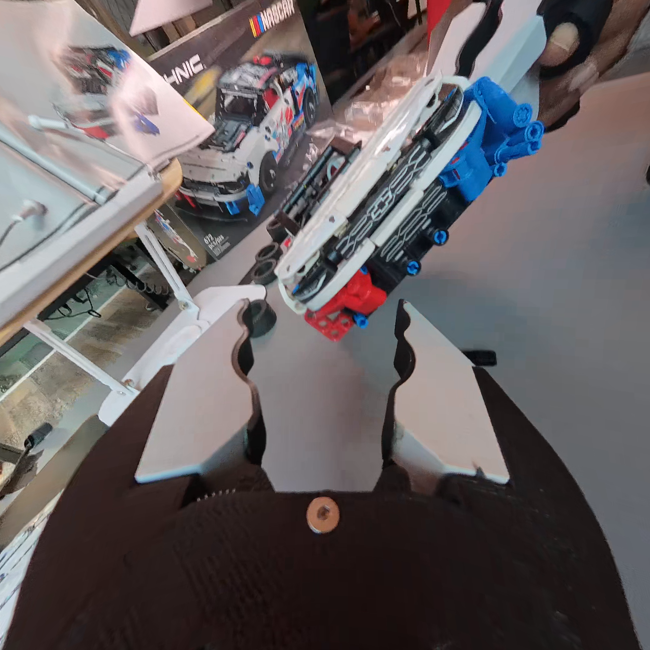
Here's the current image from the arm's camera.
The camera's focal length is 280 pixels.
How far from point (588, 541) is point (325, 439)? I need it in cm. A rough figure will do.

roughly 16 cm

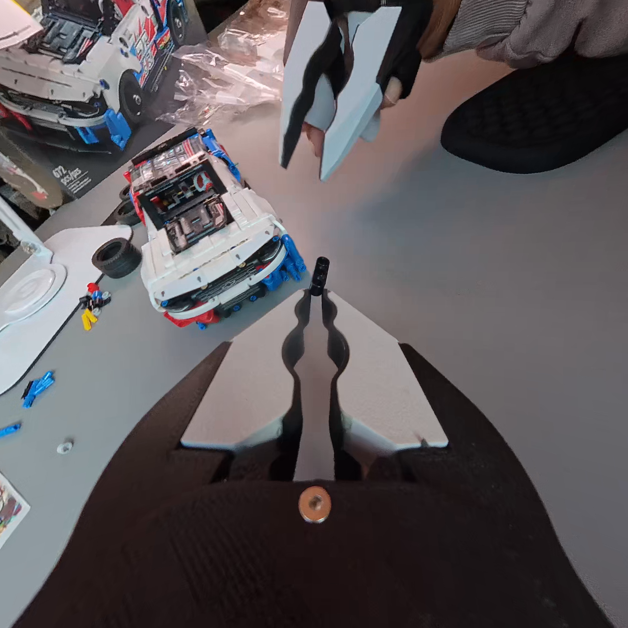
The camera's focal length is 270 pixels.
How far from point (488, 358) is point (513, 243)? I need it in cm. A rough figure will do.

roughly 9 cm

